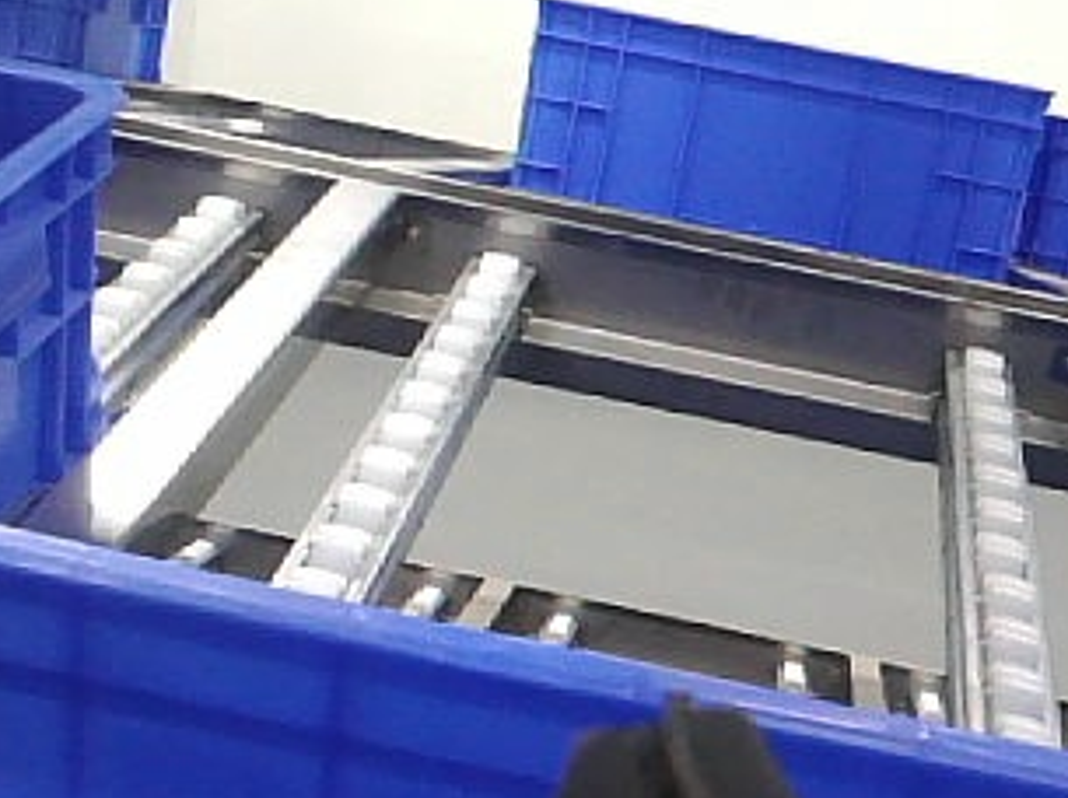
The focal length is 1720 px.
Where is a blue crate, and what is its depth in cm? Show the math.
Position in the image: (670, 120)
Opposite edges: (529, 94), (1028, 187)
Size in the image = √((1028 - 529)² + (187 - 94)²) = 508 px
True size ≈ 41.6 cm
Depth = focal length · true size / size in the image = 1720 · 41.6 / 508 = 140.9 cm
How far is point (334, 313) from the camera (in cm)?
100.8
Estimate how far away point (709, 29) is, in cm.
140.6
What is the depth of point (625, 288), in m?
1.077
